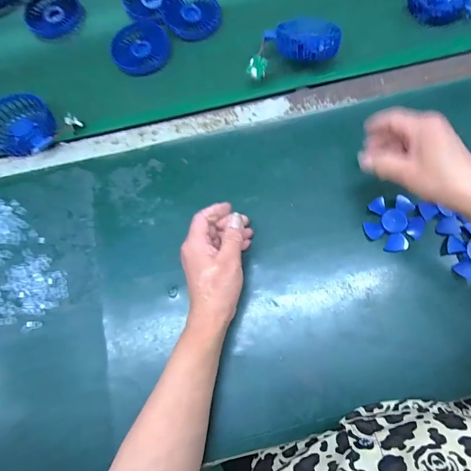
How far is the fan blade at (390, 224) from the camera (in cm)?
42.9
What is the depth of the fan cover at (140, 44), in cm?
51.2
